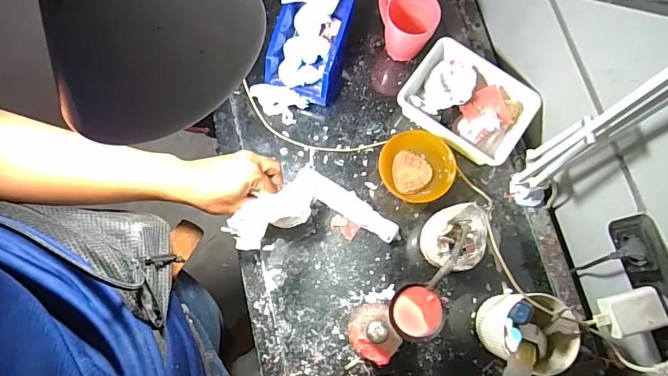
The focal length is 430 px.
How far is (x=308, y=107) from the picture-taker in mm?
693

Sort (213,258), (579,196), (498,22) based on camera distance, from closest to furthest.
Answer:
(579,196)
(498,22)
(213,258)

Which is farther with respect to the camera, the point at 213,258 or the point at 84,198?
the point at 213,258

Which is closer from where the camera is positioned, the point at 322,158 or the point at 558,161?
the point at 558,161

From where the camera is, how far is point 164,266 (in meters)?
0.445

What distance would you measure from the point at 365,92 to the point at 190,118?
0.471 m

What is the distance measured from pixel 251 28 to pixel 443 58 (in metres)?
0.468

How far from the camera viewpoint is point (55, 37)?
0.821 feet

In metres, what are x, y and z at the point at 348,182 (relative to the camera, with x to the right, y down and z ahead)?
(0.023, -0.009, 0.679)

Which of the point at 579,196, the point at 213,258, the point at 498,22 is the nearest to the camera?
the point at 579,196

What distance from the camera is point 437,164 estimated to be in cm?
65.1

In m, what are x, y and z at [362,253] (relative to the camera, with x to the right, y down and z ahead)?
(0.044, 0.099, 0.653)

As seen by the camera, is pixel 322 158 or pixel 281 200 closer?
pixel 281 200

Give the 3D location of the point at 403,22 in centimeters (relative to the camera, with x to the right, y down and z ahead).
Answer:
(11.1, -26.4, 68.5)

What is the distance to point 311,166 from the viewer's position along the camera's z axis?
0.678 m

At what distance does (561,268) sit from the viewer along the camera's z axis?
0.662 meters

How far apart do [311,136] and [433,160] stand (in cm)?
19.6

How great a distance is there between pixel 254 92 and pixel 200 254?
2.602 feet

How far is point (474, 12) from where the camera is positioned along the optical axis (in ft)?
2.456

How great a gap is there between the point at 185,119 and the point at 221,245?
3.641 ft

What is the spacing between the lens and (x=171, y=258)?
1.473ft

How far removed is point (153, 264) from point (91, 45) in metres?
0.242

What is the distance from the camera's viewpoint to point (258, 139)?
2.270 ft
